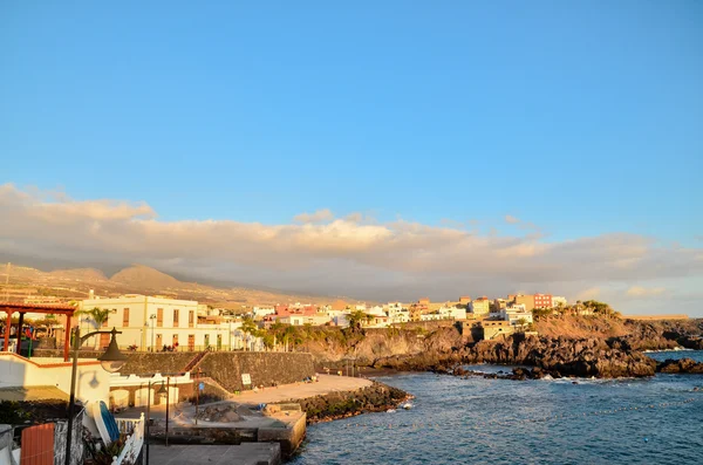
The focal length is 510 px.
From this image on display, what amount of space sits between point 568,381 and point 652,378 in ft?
38.8

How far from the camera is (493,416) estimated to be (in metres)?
46.2

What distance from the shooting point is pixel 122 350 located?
4741 centimetres

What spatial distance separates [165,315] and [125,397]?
17638 mm

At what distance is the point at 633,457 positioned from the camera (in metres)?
32.1

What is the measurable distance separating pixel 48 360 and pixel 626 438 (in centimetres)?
3765

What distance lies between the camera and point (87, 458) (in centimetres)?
1750

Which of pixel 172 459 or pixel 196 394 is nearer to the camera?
pixel 172 459

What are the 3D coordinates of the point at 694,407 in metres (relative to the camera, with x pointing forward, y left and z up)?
(49.72, -33.29, -16.96)

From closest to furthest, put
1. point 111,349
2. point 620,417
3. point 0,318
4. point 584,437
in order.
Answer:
point 111,349, point 584,437, point 620,417, point 0,318

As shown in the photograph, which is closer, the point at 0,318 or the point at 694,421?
the point at 694,421

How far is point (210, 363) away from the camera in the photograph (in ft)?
152

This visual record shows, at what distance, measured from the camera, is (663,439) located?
121 feet

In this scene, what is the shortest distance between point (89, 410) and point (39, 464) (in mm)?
6501

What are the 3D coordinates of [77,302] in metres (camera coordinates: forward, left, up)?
(53.94, 28.83, -7.41)

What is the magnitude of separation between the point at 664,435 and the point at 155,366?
138ft

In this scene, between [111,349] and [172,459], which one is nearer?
[111,349]

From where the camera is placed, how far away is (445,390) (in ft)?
212

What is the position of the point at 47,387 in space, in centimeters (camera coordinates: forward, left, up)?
(1936, 1150, -585)

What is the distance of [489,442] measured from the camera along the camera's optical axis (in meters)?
36.2

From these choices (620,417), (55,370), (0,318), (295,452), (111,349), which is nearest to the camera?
(111,349)

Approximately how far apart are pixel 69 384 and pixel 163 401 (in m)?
18.7

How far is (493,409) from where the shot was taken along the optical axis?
164ft
